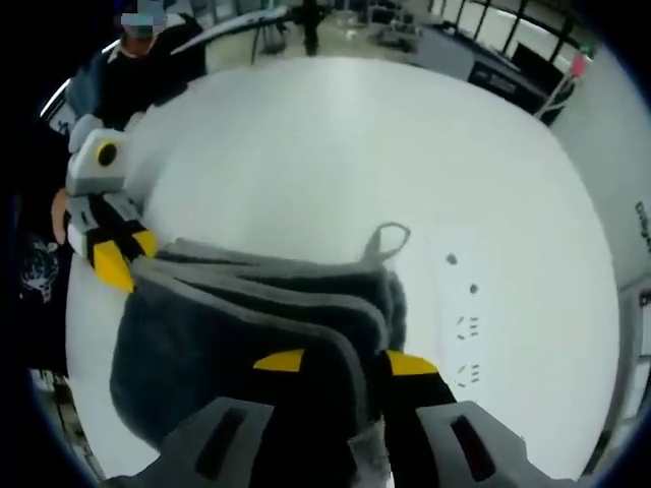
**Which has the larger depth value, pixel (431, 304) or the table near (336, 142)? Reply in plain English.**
the table near (336, 142)

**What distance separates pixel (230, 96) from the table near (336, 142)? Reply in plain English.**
23.9 centimeters

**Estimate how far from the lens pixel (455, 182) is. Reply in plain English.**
Estimated at 20.6 centimeters.

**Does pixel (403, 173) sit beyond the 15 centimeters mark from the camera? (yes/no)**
yes

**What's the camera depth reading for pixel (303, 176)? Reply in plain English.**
Close to 19.5 centimeters.

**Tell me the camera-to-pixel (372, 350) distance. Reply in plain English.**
That's 11.4 centimeters.

